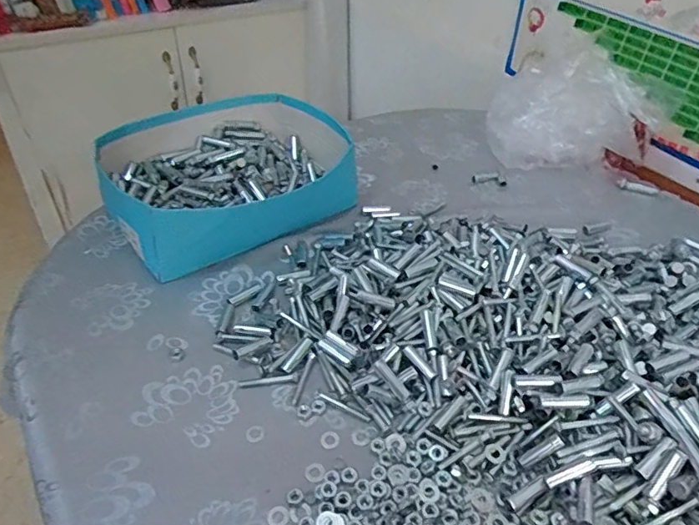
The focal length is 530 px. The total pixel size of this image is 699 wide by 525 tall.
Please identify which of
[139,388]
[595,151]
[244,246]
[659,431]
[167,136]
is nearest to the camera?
[659,431]

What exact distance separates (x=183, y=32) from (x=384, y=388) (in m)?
0.989

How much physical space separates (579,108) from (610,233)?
187 millimetres

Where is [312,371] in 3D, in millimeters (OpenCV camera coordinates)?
(-35, 104, 500)

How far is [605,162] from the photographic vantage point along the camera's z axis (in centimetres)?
81.1

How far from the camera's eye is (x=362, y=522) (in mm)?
392

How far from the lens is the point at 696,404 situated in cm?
41.7

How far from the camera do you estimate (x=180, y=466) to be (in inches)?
16.81

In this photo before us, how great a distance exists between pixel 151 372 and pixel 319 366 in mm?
158

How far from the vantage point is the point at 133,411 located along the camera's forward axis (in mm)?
461

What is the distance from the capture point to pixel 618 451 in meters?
0.413

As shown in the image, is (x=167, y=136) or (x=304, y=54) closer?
(x=167, y=136)

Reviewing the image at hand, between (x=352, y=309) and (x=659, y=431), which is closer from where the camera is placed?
(x=659, y=431)

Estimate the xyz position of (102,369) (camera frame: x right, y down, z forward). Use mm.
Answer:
(-233, 101, 498)

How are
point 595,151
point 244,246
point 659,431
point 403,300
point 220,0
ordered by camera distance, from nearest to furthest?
point 659,431
point 403,300
point 244,246
point 595,151
point 220,0

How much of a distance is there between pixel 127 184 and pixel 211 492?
1.279 feet

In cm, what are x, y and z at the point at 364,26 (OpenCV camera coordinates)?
(4.1, -62.1, 139.5)

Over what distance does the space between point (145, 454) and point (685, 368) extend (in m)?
0.459

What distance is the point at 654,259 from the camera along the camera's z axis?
2.046ft

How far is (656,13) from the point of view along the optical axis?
0.754 metres

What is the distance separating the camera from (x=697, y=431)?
405mm

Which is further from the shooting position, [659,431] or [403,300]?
[403,300]

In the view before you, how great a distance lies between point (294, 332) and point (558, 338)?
0.255 m
